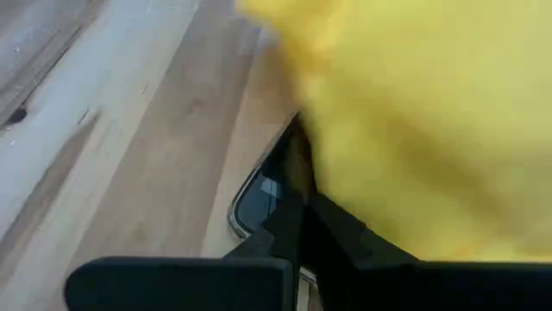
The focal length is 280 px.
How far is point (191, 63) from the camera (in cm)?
15.1
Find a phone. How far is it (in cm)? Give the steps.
Location: (280, 176)
Edges: (242, 238), (307, 140)
Span in pixels = √((307 - 242)² + (238 - 140)²) = 118 px
Actual span ≈ 4.8 cm
Depth = focal length × actual span / span in pixels = 280 × 4.8 / 118 = 11.4 cm
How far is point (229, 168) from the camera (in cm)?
12.0
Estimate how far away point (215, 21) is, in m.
0.172
